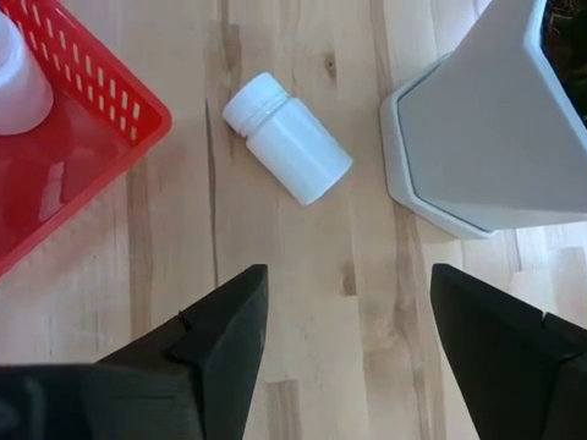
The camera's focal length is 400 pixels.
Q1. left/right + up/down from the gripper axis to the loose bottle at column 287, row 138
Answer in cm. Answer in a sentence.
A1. The in-plane displacement from the gripper axis to the loose bottle at column 287, row 138 amounts to 2.9cm to the left and 2.0cm up.

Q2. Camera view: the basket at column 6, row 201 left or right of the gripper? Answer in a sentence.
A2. Relative to the gripper, the basket at column 6, row 201 is on the left.

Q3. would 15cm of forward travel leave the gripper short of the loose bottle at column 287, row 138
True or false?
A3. False.

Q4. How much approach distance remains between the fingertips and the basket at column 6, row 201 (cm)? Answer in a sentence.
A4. Depth-wise, along the approach, the basket at column 6, row 201 lies in front of the fingers by 8.6cm.

